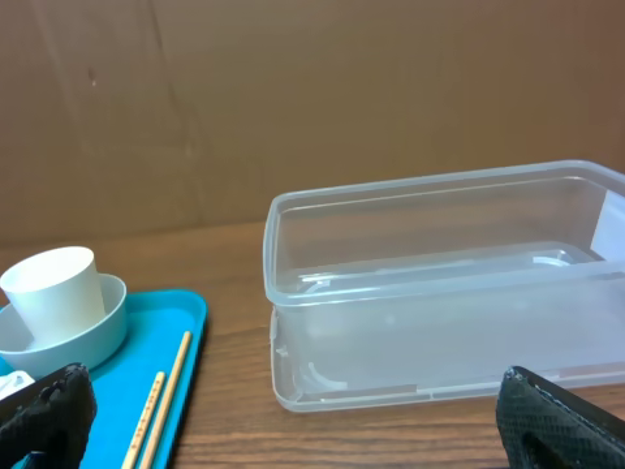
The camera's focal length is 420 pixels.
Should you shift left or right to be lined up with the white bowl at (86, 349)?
left
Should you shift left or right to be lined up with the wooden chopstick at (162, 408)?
left
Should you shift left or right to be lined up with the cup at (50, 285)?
left
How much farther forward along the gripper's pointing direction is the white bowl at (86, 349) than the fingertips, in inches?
about 8.2 in
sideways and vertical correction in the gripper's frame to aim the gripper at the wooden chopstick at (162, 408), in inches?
left 4.0 in and down 7.3 in
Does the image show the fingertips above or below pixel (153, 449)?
above
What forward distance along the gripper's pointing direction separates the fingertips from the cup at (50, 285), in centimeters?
about 21.8 cm
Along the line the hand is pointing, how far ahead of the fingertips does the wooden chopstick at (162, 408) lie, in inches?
about 6.5 in
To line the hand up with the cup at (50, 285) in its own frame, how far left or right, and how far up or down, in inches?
left 7.8 in and down 4.3 in
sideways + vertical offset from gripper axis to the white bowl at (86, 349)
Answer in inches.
left 6.9 in and down 6.5 in
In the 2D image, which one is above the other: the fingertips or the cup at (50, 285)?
the cup at (50, 285)
